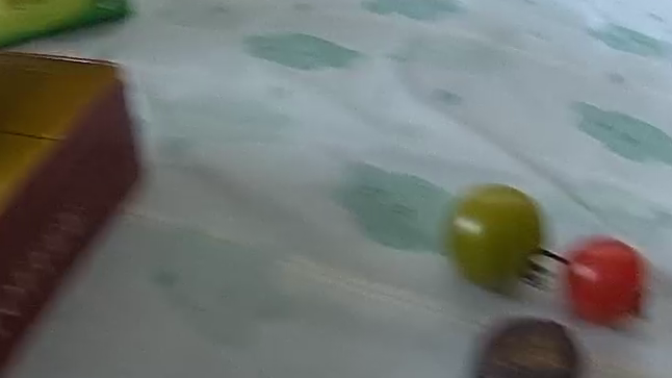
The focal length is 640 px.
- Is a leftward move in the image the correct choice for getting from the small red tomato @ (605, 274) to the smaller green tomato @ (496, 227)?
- yes
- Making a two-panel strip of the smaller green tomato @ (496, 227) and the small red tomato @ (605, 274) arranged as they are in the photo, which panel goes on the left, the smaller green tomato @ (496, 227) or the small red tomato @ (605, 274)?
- the smaller green tomato
